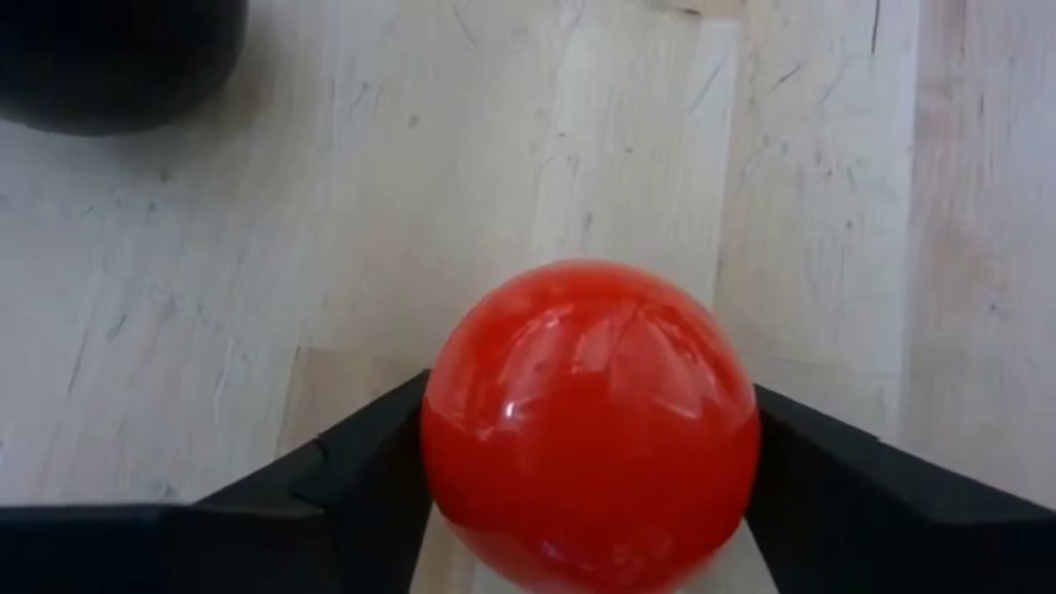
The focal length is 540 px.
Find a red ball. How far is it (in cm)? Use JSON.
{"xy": [591, 413], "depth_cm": 7.0}
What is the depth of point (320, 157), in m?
0.11
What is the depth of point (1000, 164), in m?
0.13
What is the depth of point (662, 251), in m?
0.12
